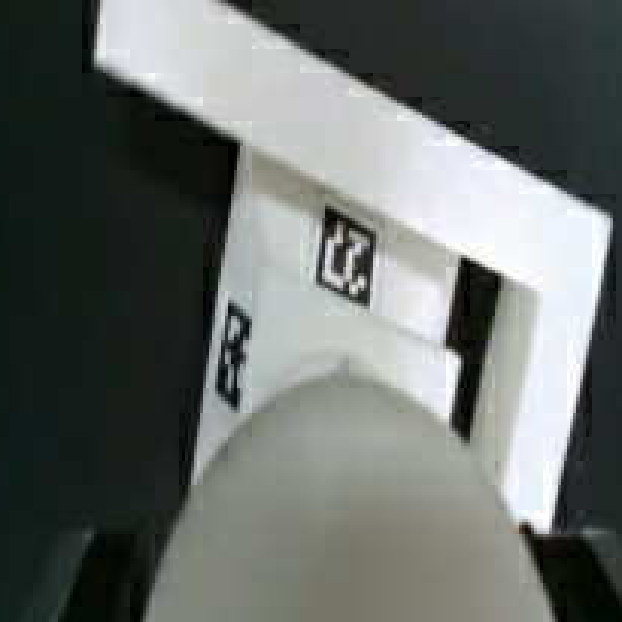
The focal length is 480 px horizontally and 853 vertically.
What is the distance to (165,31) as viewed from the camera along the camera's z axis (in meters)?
0.148

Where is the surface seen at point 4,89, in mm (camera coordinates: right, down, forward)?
(-114, -46, 177)

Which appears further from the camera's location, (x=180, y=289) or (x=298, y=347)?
(x=180, y=289)

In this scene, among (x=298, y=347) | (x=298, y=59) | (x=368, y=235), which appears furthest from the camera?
(x=368, y=235)

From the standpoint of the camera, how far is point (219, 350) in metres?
0.178

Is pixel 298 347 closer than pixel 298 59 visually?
Yes

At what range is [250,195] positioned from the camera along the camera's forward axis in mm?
171

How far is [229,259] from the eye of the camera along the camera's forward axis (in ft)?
0.581

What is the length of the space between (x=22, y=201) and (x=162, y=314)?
57 millimetres

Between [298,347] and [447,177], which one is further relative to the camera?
[447,177]

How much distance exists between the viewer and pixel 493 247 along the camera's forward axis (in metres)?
0.162

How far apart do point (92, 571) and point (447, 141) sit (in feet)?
0.407

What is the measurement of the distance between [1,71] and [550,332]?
204 mm

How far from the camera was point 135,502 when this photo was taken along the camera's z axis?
196 mm

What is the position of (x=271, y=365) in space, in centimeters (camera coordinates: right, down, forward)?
(-1.1, 0.8, 12.8)

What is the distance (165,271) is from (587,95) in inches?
6.63

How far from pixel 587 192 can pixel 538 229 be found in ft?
0.151

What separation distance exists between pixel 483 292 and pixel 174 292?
0.123 m

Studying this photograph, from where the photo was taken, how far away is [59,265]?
0.606ft

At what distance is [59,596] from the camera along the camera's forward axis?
8.0 centimetres

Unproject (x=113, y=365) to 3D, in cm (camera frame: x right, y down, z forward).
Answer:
(-7.8, 1.2, 19.0)

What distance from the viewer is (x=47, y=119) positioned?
179 millimetres

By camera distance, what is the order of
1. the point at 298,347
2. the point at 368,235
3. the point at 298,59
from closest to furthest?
the point at 298,347, the point at 298,59, the point at 368,235
